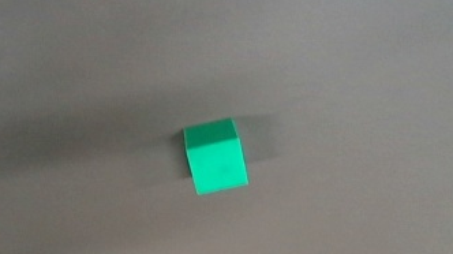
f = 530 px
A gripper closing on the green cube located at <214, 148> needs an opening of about 1.4 inches.
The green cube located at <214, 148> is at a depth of 13.6 inches.
